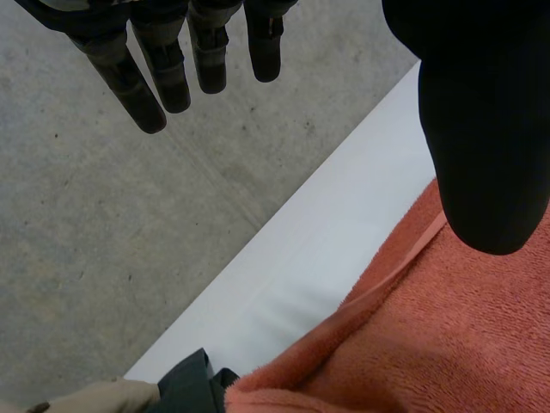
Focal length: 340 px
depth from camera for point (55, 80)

18.6in.

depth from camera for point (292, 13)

25.7in.

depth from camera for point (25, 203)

17.9in.

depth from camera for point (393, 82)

30.4in.

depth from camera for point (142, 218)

20.6in.

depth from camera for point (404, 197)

14.8in.

